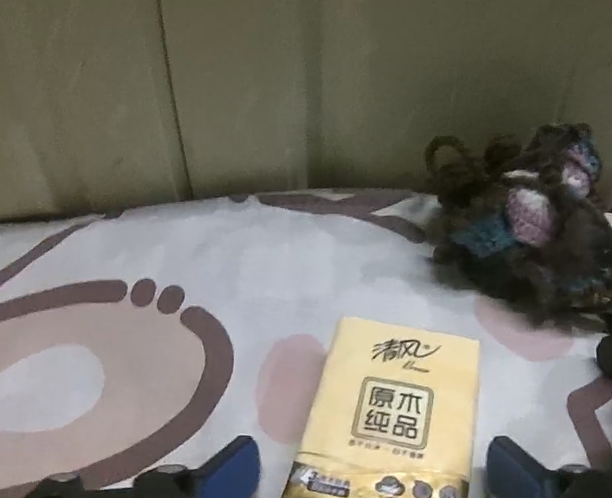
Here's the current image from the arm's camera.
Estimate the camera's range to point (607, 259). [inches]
Close to 7.3 inches.
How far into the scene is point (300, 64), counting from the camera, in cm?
About 23.0 centimeters from the camera.
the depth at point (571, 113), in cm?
Its depth is about 23.2 centimeters.
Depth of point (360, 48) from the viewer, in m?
The camera is 0.223 meters from point (360, 48).
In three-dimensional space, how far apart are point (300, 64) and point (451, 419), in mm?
175 millimeters
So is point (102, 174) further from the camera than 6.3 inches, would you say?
yes
